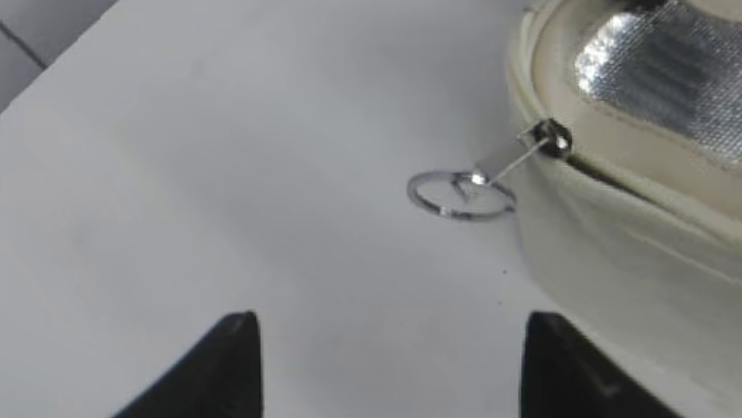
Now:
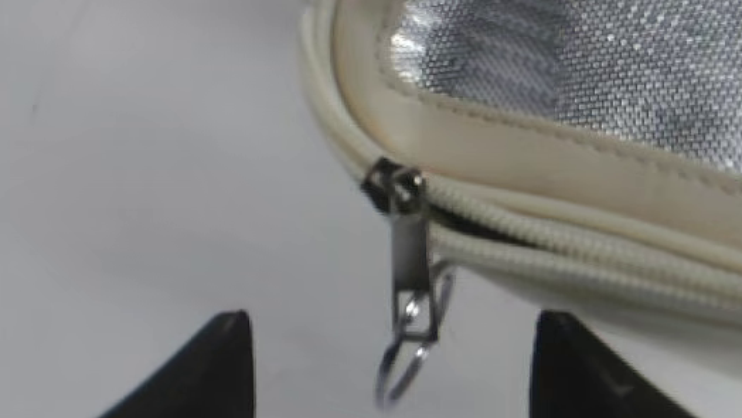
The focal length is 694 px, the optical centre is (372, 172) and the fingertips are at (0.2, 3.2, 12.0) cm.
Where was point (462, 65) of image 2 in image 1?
[621, 88]
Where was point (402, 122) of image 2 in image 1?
[567, 109]
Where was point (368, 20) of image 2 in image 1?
[568, 36]
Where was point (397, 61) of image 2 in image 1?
[577, 69]
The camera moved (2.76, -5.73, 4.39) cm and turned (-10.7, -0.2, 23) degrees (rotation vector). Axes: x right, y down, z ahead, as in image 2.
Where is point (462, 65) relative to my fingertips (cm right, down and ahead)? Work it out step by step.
Same point in image 1: (621, 88)
Lens distortion: small
With the camera's turn undone = (621, 88) rotated by (10.7, 0.2, -23) degrees = (555, -143)
Parallax in y = -143 - 65 = -208 px
Pixels from centre = -143 - 172 = -315 px
Depth = (focal length * move down - pixels from centre * move ahead) / parallax = (694 * (-5.73) - (-315) * 4.39) / (-208) = (-3976.62 - (-1382.85)) / (-208) = -2593.77 / (-208) = 12.5 cm
Right of the camera = (x - centre x) * depth / focal length = (462 - 372) * 12.5 / 694 = 1.6 cm
Down from the camera = (y - centre y) * depth / focal length = (65 - 172) * 12.5 / 694 = -1.9 cm
Offset = (right, down, depth) - fingertips = (1.6, -1.9, 12.5) - (0.2, 3.2, 12.0) = (1.4, -5.1, 0.5) cm
Between the fingers? no
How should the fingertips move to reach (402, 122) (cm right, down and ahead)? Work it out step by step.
Same point in image 1: (567, 109)
Lens distortion: small
With the camera's turn undone = (567, 109) rotated by (10.7, 0.2, -23) degrees = (510, -99)
Parallax in y = -99 - 122 = -221 px
Pixels from centre = -99 - 172 = -271 px
Depth = (focal length * move down - pixels from centre * move ahead) / parallax = (694 * (-5.73) - (-271) * 4.39) / (-221) = (-3976.62 - (-1189.69)) / (-221) = -2786.93 / (-221) = 12.6 cm
Right of the camera = (x - centre x) * depth / focal length = (402 - 372) * 12.6 / 694 = 0.5 cm
Down from the camera = (y - centre y) * depth / focal length = (122 - 172) * 12.6 / 694 = -0.9 cm
Offset = (right, down, depth) - fingertips = (0.5, -0.9, 12.6) - (0.2, 3.2, 12.0) = (0.3, -4.1, 0.6) cm
Between the fingers? no
